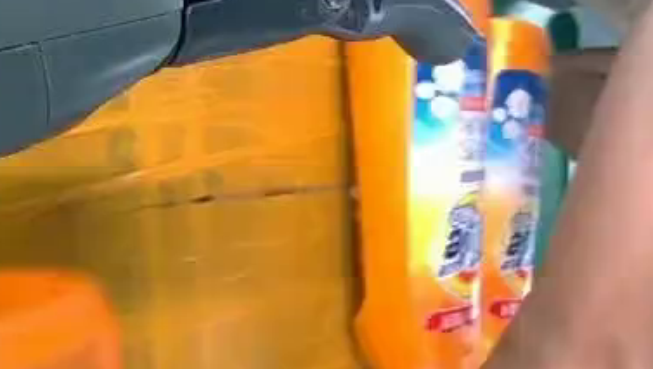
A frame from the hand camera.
Looking at this photo, what's the depth of point (x=478, y=148) in cm? Roughly is fine.
Answer:
44 cm.
Say how far point (x=449, y=155) is from point (x=421, y=144). [cm] Roughly is fine.
Answer:
Just about 2 cm.
is the camera less than 50 cm away from point (x=2, y=219)
Answer:
yep
